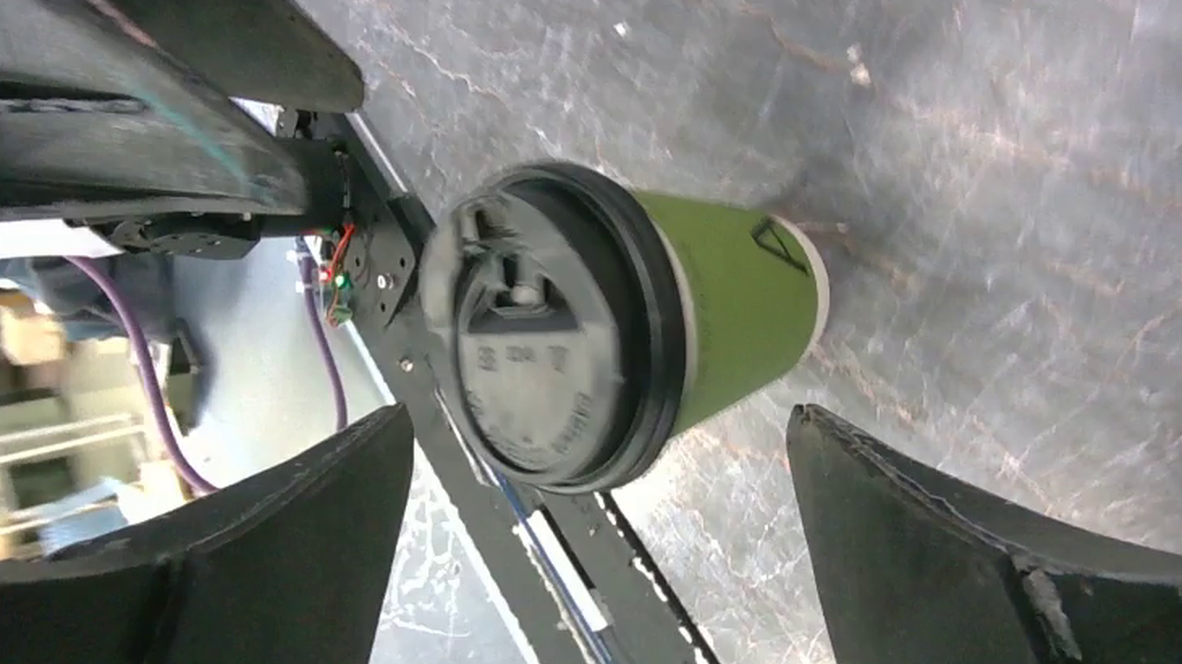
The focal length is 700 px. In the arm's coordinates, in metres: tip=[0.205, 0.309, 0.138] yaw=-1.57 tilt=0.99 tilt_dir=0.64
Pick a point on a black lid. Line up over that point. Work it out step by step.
Black lid: at (540, 288)
Where the gripper would land: (659, 401)
Error right in the picture: about -0.030 m
Error up in the picture: about 0.026 m
Picture right, in the arm's axes = (cos(yaw), sin(yaw)) = (cos(-1.57), sin(-1.57)) = (0.001, -1.000)
Picture up, in the arm's axes = (-sin(yaw), cos(yaw)) = (1.000, 0.001)
Move = error right * picture right + error up * picture up = -0.030 * (0.001, -1.000) + 0.026 * (1.000, 0.001) = (0.026, 0.030) m
Goal = tip + move = (0.205, 0.309) + (0.026, 0.030) = (0.231, 0.339) m
Length of the move = sqrt(0.026^2 + 0.030^2) = 0.040 m
Lined up to begin with (within 0.02 m)? 0.040 >= 0.02, so no
